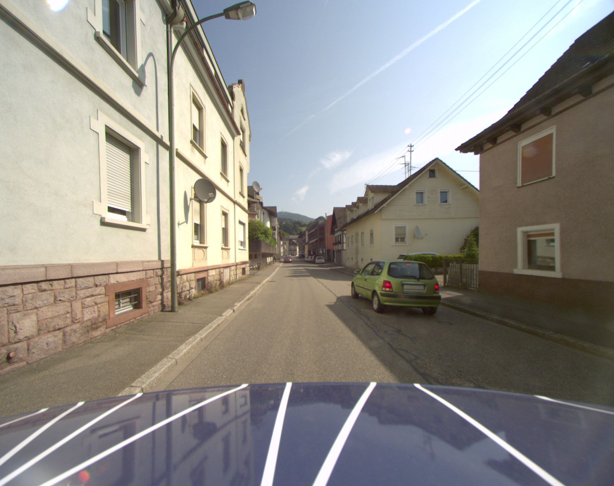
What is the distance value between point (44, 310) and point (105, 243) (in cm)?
154

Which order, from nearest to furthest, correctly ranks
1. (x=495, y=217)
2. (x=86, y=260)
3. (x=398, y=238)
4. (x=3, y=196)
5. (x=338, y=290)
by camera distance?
1. (x=3, y=196)
2. (x=86, y=260)
3. (x=495, y=217)
4. (x=338, y=290)
5. (x=398, y=238)

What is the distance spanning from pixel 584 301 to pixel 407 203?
14.7 meters

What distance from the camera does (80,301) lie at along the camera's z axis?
3.75m

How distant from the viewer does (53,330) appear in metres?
3.27

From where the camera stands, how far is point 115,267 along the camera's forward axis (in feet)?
15.1

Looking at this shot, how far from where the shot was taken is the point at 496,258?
920cm

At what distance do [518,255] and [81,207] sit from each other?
11406 millimetres

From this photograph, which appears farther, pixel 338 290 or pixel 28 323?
pixel 338 290

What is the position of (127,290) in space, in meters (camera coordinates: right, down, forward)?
(-3.76, 0.98, 4.88)

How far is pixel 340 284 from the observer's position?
14.6m

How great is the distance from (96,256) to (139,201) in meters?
1.75

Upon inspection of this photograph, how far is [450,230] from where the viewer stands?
20750mm

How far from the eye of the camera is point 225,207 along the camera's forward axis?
1241 cm

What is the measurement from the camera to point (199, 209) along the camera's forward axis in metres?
9.35

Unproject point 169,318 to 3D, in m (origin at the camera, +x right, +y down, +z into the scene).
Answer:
(-3.58, 1.94, 6.06)

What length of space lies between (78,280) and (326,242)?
60521 mm

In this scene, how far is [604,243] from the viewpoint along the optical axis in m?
6.26

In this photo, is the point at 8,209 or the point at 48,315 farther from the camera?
the point at 48,315

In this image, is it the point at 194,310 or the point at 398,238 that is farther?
the point at 398,238

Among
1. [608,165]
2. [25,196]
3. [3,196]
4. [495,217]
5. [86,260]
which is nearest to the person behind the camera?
[3,196]

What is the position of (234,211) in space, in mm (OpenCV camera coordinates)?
(-4218, -1793, 14117)

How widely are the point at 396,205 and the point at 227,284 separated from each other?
14.7 meters
